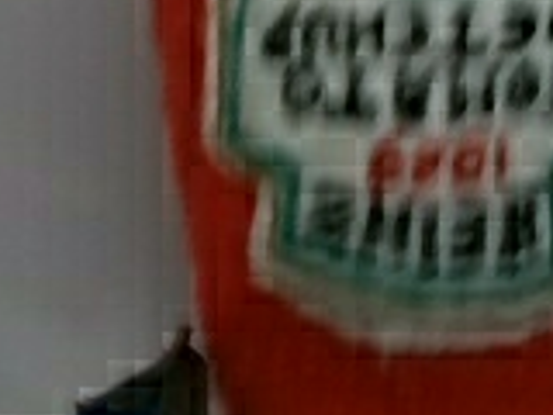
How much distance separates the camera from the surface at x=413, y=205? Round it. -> Estimated at 0.15 m.
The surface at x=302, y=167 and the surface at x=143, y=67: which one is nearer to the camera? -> It's the surface at x=302, y=167.
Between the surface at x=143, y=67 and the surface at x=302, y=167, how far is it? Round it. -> Somewhere around 0.05 m.
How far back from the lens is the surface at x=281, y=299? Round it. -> Approximately 0.16 m.
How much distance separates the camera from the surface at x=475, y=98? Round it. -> Maybe 0.15 m.
